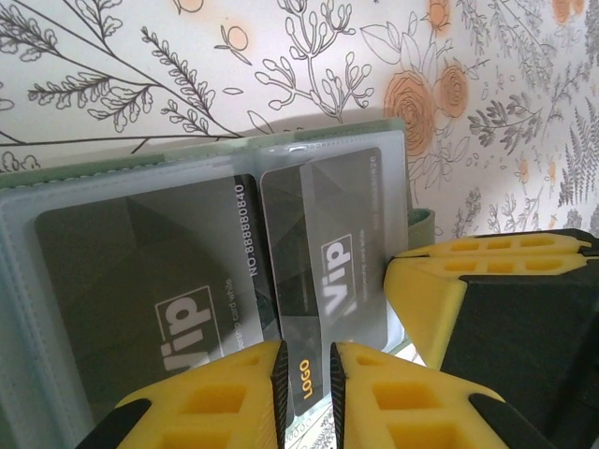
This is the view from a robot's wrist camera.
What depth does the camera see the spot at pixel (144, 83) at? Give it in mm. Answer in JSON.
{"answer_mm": 94}
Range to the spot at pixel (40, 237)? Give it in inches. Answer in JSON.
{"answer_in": 2.9}
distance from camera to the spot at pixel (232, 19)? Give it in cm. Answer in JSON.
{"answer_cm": 10.8}
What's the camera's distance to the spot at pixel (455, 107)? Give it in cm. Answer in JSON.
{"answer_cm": 19.0}
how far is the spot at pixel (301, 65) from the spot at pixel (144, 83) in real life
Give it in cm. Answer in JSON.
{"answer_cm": 5.5}
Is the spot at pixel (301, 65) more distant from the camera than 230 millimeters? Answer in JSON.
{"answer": false}
